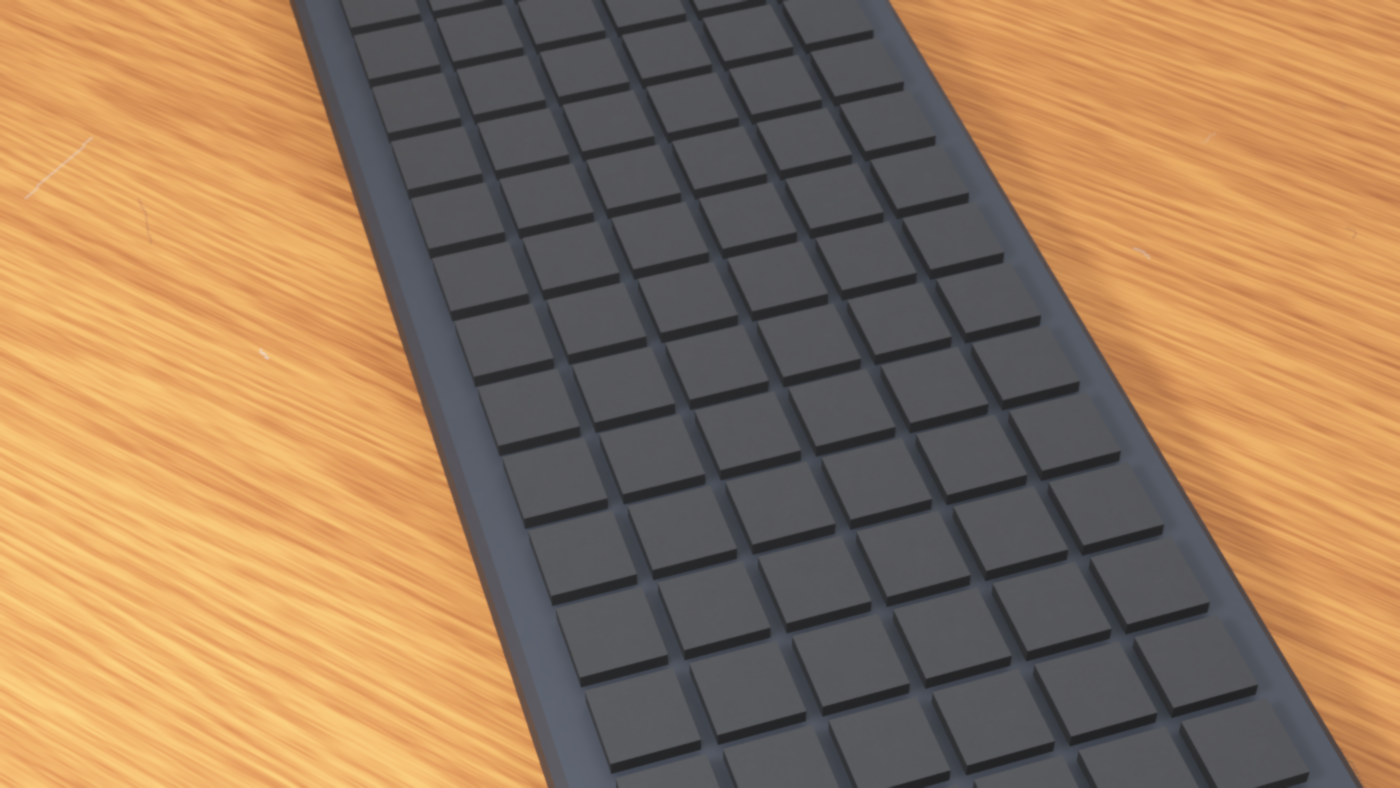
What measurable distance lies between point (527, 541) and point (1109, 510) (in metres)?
0.107

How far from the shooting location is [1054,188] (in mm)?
534

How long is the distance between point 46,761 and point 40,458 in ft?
0.242

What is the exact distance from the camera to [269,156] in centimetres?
54.5

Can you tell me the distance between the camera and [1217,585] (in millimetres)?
441

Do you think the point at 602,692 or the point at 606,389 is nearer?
the point at 602,692

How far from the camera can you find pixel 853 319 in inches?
19.15

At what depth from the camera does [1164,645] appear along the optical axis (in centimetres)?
42.8

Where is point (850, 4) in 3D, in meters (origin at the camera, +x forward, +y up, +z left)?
(0.552, 0.088, -0.034)

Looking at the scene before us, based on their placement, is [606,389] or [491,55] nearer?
[606,389]

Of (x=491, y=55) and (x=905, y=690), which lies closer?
(x=905, y=690)

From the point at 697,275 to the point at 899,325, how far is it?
0.043 m

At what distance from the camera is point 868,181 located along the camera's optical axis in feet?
1.693

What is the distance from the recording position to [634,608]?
17.12 inches

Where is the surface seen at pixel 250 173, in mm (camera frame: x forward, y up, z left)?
(541, 49, 100)

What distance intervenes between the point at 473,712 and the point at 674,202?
12.6 centimetres

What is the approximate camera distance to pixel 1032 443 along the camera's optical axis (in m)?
0.461
